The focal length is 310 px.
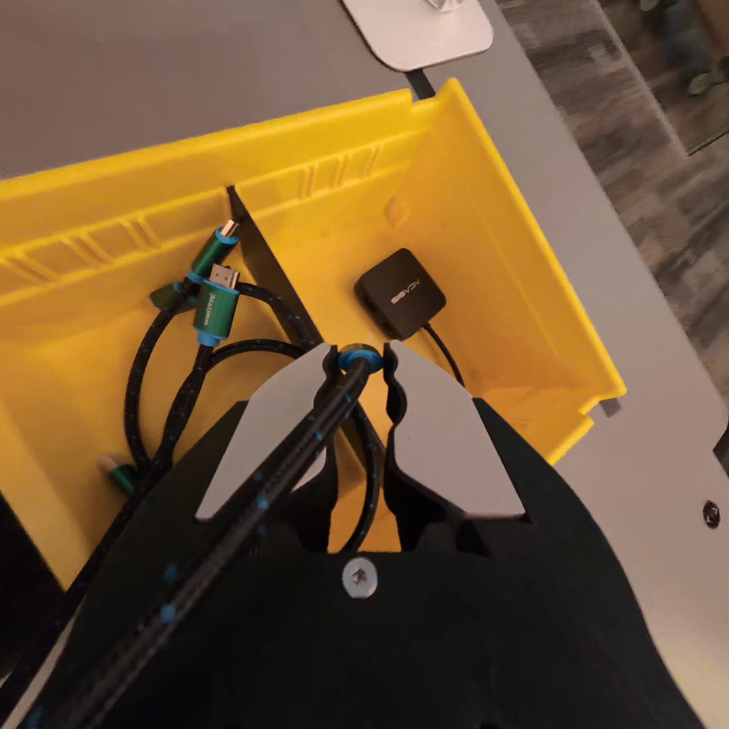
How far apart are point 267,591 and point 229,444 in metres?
0.040

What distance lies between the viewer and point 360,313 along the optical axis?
247 mm

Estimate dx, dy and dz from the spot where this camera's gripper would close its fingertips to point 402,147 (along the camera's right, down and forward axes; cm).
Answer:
(2.6, -13.5, 5.5)

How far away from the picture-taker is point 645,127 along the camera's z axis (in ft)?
5.624

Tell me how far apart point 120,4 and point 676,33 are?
134.58 inches

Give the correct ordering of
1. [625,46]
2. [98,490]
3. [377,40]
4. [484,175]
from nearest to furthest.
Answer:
[98,490] → [484,175] → [377,40] → [625,46]

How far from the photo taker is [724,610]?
1.211 feet

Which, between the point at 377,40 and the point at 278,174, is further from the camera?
the point at 377,40

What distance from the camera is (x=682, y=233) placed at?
5.470ft

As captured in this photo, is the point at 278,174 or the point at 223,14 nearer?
the point at 278,174

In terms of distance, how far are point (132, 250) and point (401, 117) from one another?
0.163m

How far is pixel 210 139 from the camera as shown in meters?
0.129

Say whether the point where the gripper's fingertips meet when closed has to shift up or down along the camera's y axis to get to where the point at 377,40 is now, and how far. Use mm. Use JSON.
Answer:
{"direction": "up", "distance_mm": 300}

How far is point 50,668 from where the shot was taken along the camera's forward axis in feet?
0.533

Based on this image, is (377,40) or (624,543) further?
(624,543)

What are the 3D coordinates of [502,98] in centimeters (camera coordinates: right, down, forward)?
(15.2, -29.3, 33.7)

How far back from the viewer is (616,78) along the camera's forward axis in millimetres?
1703

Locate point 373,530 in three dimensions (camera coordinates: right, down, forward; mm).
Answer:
(5, 100, 183)

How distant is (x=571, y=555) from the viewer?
0.057 metres

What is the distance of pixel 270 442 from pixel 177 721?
0.160 feet

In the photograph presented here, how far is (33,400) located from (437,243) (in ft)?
0.871

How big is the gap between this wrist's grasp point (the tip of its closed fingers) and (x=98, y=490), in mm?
159

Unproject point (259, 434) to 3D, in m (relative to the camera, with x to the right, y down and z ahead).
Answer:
(-0.028, 0.019, 0.083)

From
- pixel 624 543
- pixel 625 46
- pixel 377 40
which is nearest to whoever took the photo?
pixel 377 40

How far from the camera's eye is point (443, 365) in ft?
0.865

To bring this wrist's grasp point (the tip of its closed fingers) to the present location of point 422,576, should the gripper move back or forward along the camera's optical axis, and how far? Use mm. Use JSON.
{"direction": "back", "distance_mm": 95}

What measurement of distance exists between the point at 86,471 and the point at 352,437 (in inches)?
5.63
